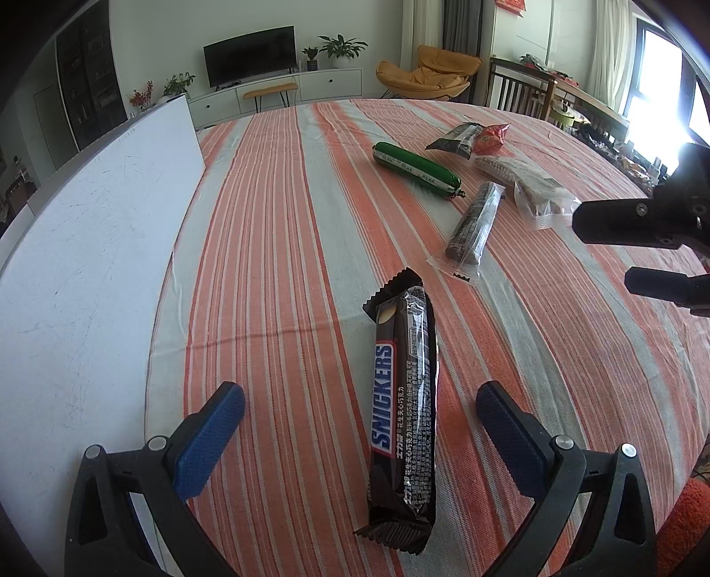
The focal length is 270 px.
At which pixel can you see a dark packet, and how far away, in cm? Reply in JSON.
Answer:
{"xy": [455, 140], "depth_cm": 23.0}

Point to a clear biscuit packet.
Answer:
[532, 191]

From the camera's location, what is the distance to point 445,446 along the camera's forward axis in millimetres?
98

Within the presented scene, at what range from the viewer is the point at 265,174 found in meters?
0.232

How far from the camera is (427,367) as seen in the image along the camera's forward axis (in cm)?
9.8

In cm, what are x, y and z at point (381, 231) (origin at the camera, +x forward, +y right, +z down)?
(17.5, 1.5, -4.9)

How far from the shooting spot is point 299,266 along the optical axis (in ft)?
0.513

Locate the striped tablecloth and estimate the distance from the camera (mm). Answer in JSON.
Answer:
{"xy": [275, 249], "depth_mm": 167}

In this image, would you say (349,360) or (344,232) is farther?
(344,232)

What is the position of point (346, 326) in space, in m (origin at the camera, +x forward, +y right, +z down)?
(0.132, -0.006, 0.010)

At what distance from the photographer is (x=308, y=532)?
7.7 cm

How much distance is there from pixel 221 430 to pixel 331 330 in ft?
0.227

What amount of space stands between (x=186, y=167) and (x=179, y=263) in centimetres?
11.4

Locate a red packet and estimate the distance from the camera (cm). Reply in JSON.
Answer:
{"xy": [491, 138], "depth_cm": 24.2}

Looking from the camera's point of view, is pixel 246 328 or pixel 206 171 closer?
pixel 246 328

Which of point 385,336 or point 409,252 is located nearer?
point 385,336

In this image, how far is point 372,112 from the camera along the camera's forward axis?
0.361 metres

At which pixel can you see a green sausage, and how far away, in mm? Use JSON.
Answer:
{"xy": [415, 171], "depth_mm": 200}

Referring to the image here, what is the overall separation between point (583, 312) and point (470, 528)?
5.70 inches

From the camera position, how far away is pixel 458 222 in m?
0.182

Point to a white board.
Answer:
[89, 222]

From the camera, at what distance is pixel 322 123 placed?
327 millimetres

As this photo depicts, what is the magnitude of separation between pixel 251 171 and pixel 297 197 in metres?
0.084
